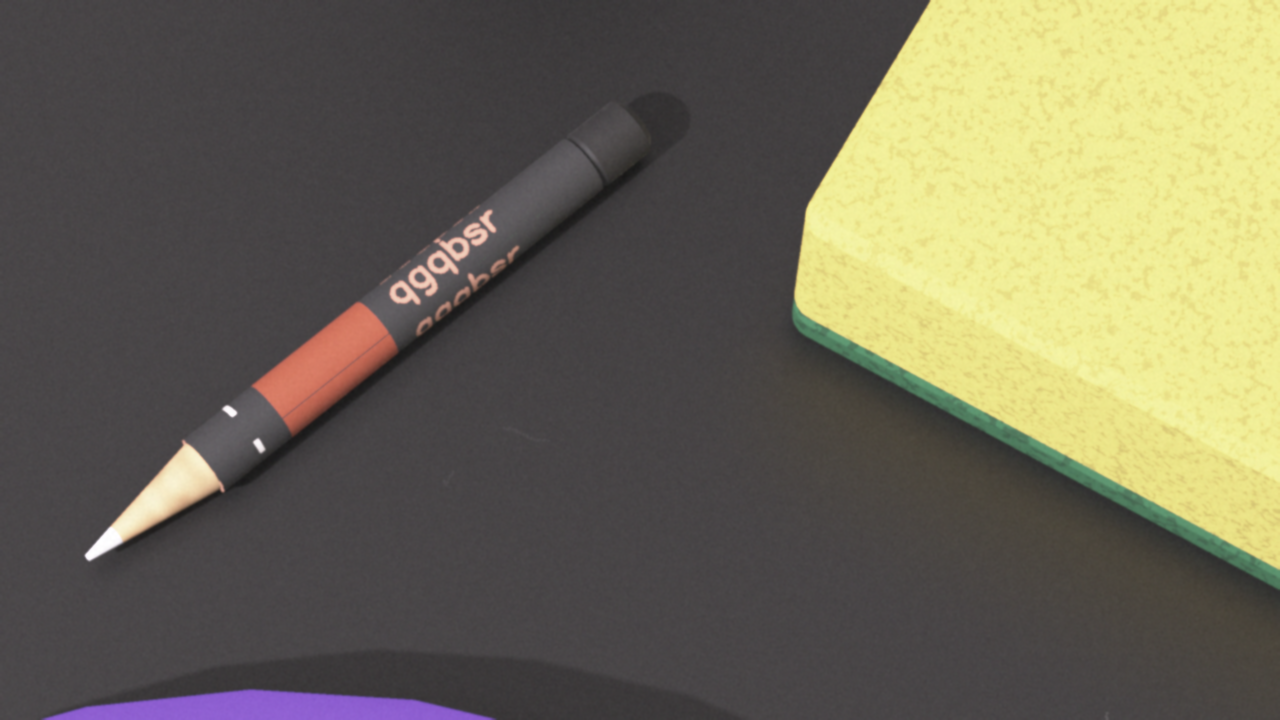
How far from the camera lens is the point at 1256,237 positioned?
52.0cm

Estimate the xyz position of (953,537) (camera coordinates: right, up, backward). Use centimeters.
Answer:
(4.2, -2.3, -54.6)

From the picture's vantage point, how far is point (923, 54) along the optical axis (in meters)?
0.528

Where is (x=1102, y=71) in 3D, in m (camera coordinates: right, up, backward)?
(0.059, 0.037, -0.528)

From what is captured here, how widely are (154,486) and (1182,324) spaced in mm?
135

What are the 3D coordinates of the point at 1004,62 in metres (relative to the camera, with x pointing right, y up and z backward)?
(0.047, 0.038, -0.528)

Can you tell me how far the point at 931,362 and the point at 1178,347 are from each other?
0.123ft

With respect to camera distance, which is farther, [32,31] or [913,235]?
[32,31]

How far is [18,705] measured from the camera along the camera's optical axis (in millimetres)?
536

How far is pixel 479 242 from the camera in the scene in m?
0.550

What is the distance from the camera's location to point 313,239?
0.559 meters

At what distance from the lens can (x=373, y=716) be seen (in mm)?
518

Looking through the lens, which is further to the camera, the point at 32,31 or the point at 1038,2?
the point at 32,31

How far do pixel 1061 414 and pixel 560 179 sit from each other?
0.076 m

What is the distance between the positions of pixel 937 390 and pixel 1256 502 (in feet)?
0.159

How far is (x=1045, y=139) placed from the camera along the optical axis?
0.524 m

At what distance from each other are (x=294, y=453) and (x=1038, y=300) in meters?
0.103

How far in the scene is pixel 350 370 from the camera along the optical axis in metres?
0.545

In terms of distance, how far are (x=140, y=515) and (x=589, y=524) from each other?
5.9 cm

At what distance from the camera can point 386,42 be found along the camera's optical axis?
569mm
